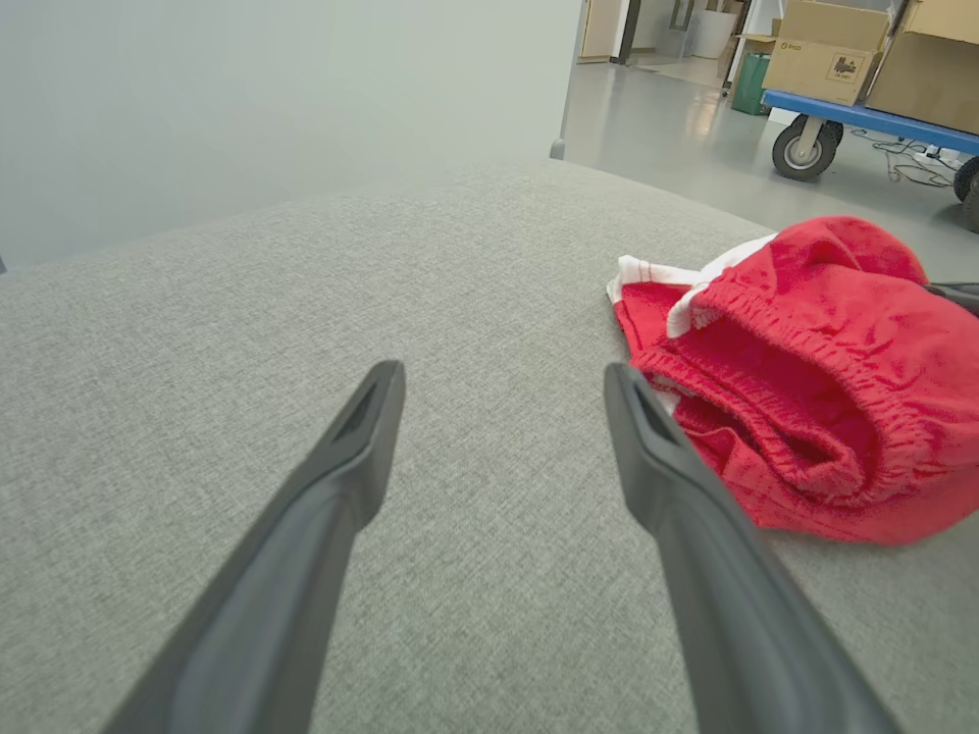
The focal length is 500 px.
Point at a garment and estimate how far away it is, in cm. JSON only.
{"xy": [837, 386], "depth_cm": 18.7}
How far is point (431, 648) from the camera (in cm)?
12.9
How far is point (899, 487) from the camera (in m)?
0.170
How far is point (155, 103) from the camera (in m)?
0.506
